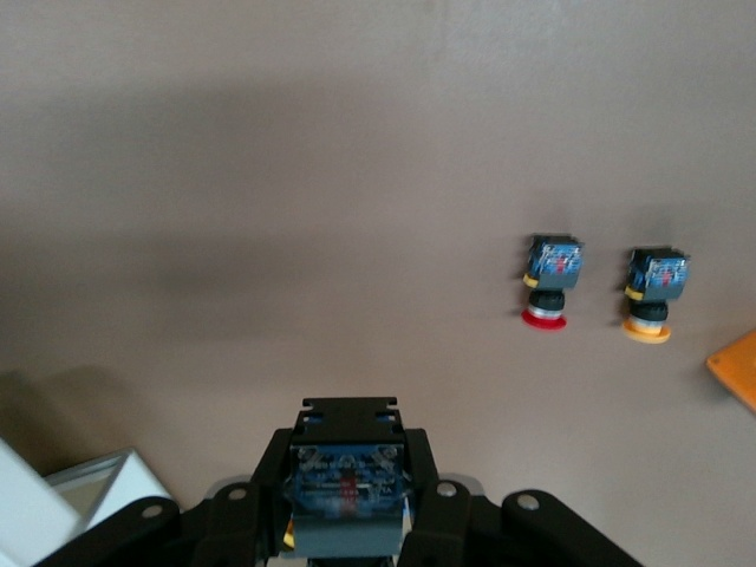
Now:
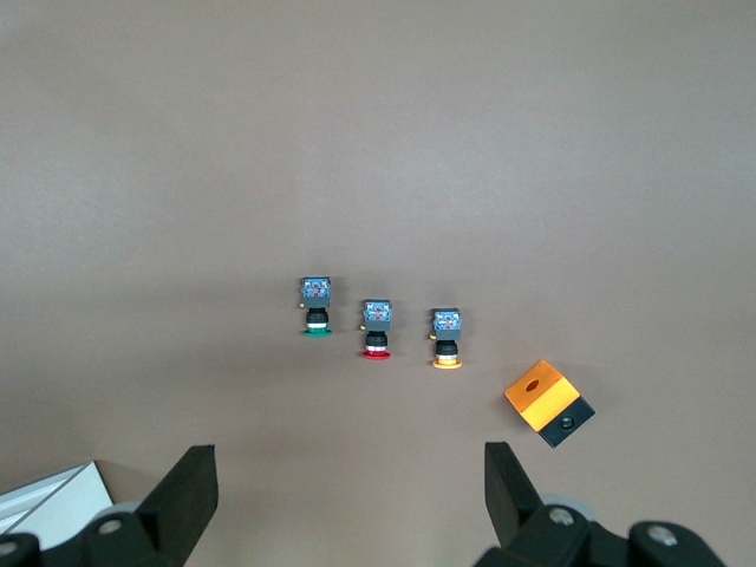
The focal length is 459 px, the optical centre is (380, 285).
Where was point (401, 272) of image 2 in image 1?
[598, 191]
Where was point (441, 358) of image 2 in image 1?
[638, 323]
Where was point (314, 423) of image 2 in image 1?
[436, 400]
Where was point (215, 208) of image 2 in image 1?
[286, 76]
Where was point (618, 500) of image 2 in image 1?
out of view
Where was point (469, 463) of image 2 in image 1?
[633, 440]
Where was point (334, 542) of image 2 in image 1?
hidden
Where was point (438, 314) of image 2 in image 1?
[653, 263]
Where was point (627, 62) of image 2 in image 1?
out of view
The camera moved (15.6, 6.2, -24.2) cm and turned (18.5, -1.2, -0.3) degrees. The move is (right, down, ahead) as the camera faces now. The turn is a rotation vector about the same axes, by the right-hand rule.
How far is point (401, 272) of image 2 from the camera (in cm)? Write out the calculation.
Match in image 1: (598, 191)
Lens distortion: small
With the camera's turn undone = (598, 191) rotated by (-18.5, 1.2, 0.3) degrees = (607, 342)
Parallax in x = 607 - 401 = 206 px
Pixels from centre = 607 - 380 = 227 px
Depth = (focal length * move right - pixels from centre * move ahead) / parallax = (459 * 15.6 - 227 * (-24.2)) / 206 = (7160.4 - (-5493.4)) / 206 = 12653.8 / 206 = 61.4 cm
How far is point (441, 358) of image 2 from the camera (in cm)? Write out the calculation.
Match in image 1: (638, 323)
Lens distortion: small
With the camera's turn undone = (638, 323) rotated by (-18.5, 1.2, 0.3) degrees = (673, 485)
Parallax in x = 673 - 441 = 232 px
Pixels from centre = 673 - 380 = 293 px
Depth = (focal length * move right - pixels from centre * move ahead) / parallax = (459 * 15.6 - 293 * (-24.2)) / 232 = (7160.4 - (-7090.6)) / 232 = 14251 / 232 = 61.4 cm
